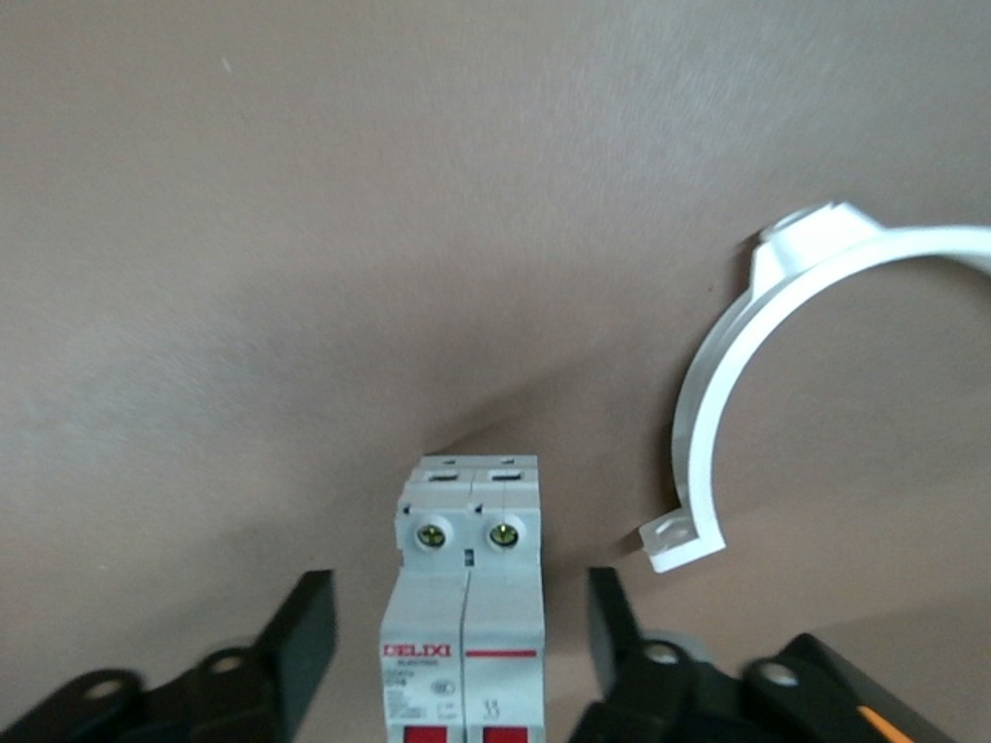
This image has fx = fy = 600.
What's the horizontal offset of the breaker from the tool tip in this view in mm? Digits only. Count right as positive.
+4
